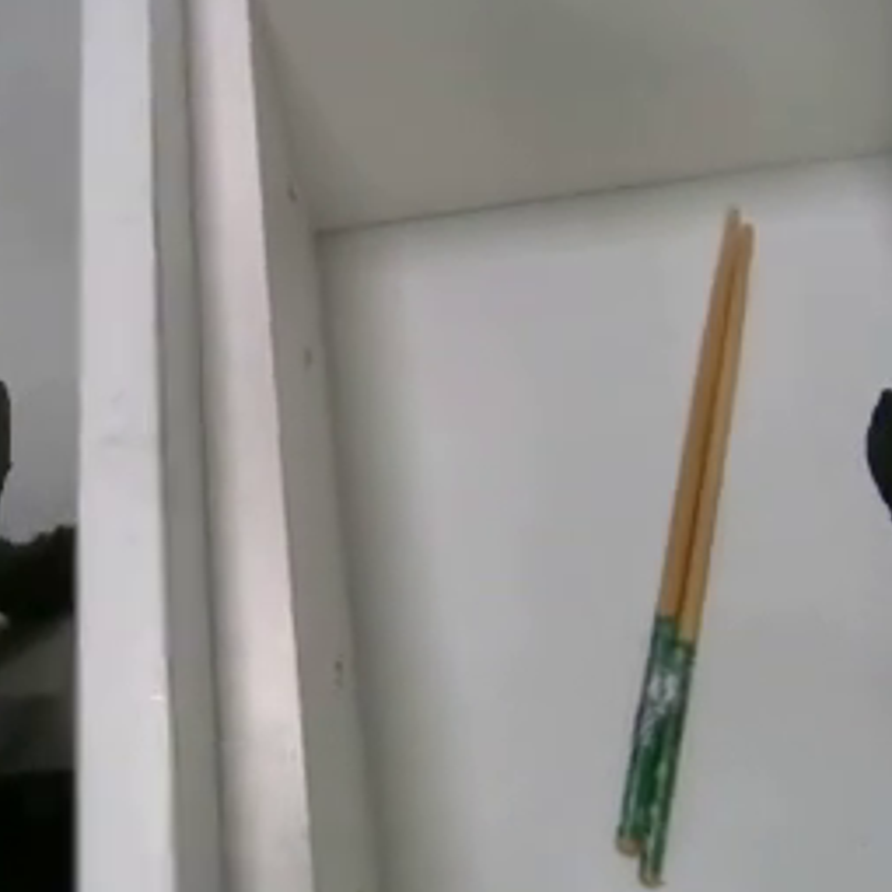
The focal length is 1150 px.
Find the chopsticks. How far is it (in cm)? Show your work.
Pixel: (690, 550)
Opposite edges: (637, 867), (739, 214)
Size in pixels = sqrt((739 - 637)^2 + (867 - 214)^2) = 661 px
Real size ≈ 22.8 cm
Distance from the camera = focal length * real size / size in pixels = 1150 * 22.8 / 661 = 39.7 cm
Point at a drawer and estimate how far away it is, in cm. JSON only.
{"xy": [246, 519], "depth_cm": 25.8}
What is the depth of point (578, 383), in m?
0.40
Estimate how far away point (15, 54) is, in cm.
104.7
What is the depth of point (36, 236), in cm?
96.2
